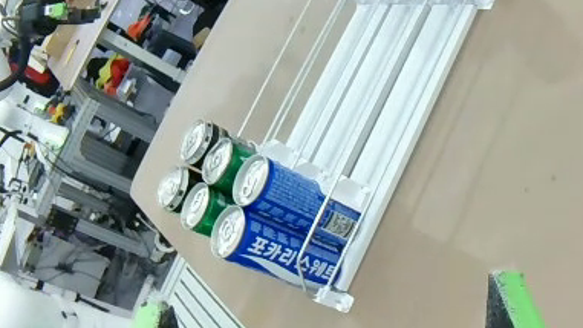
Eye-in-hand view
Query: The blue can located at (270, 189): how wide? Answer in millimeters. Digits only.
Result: 51
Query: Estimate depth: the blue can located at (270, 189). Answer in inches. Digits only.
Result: 19.6
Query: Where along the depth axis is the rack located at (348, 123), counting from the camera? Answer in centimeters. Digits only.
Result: 67.0
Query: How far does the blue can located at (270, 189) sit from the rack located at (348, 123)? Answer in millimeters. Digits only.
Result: 196
